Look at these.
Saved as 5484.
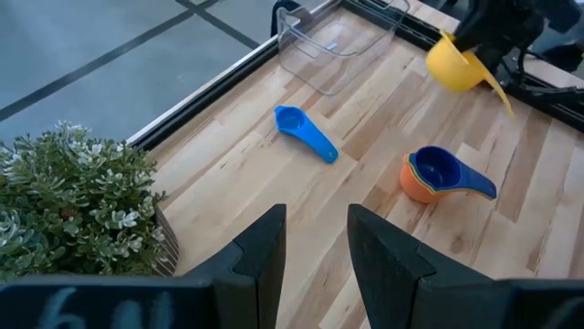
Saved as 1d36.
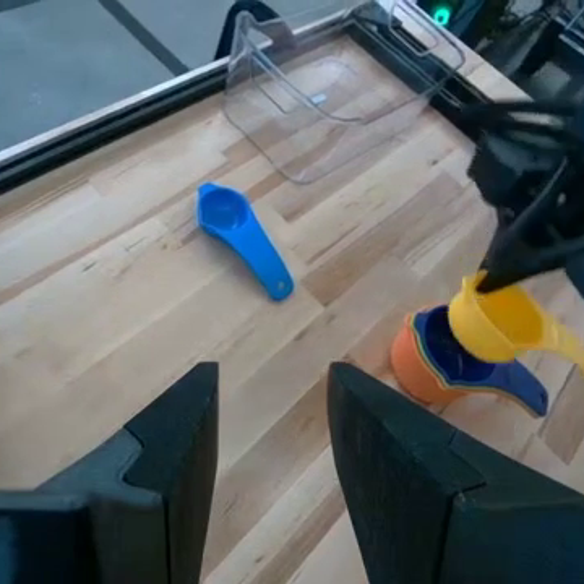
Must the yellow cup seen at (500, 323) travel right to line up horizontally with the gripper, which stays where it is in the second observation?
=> no
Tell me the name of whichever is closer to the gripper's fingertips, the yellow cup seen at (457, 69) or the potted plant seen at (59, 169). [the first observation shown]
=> the potted plant
